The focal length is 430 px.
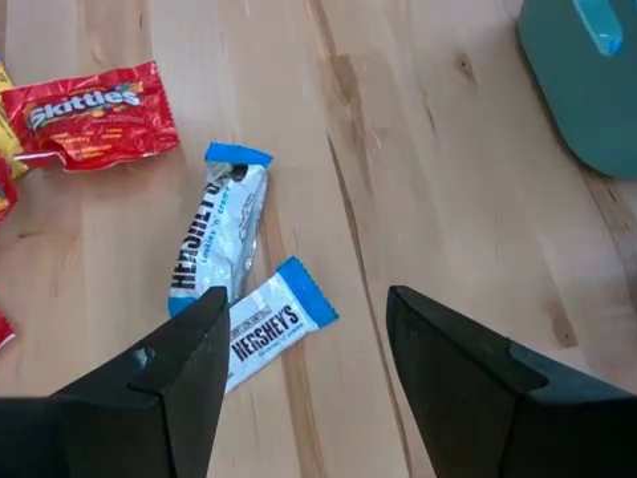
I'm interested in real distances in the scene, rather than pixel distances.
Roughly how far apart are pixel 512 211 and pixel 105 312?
0.660 ft

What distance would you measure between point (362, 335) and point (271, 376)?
0.045m

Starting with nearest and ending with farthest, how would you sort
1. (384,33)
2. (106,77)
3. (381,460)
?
1. (381,460)
2. (106,77)
3. (384,33)

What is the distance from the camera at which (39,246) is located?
202 millimetres

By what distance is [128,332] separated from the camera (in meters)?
0.192

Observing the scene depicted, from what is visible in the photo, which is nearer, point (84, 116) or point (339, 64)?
point (84, 116)

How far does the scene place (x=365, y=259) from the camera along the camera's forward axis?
20.9 cm

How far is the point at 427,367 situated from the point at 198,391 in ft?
0.146

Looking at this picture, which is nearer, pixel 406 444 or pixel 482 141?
pixel 406 444

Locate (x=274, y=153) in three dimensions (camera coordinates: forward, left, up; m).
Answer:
(0.224, 0.023, 0.044)

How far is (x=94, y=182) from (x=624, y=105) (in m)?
0.240

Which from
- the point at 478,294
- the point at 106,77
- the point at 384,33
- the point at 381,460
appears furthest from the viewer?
the point at 384,33

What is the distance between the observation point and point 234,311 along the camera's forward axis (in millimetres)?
180

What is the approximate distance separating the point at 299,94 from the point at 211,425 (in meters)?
0.191

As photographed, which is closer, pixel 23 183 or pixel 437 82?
pixel 23 183

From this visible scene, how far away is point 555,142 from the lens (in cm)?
23.3

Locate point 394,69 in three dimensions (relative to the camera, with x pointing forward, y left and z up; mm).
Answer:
(244, -42, 94)

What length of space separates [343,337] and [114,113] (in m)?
0.159

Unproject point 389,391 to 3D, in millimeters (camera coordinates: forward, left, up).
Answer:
(190, -30, -66)

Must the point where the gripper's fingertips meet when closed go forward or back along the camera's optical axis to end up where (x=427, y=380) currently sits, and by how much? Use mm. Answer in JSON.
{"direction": "back", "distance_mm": 22}

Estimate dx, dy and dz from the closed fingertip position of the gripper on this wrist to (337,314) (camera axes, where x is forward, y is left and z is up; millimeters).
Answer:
(90, -8, -16)

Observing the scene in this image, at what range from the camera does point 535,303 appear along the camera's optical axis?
0.206 m

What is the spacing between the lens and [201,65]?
24.0cm

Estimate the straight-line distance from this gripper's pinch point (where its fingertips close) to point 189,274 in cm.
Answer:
9.4

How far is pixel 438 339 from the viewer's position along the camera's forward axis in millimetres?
83

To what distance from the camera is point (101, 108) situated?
0.212 m

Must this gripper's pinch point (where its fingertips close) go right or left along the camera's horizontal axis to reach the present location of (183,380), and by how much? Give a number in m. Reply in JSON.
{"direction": "left", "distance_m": 0.021}
